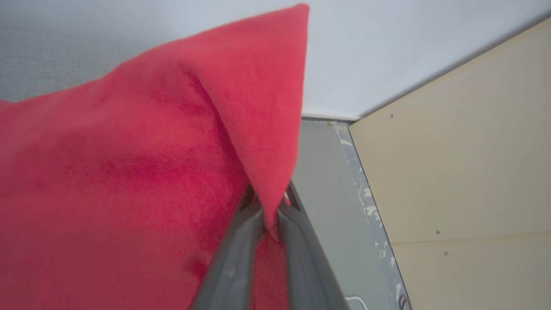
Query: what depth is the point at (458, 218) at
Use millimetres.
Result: Approximately 690 millimetres.
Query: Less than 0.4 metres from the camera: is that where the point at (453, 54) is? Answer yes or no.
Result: No.
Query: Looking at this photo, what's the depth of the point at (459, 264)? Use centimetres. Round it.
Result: Approximately 68 centimetres.
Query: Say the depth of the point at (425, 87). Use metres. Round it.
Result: Approximately 0.76 metres.
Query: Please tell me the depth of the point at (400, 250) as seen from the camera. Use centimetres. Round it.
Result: Approximately 82 centimetres.
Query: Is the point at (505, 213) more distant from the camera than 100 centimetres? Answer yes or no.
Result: No.
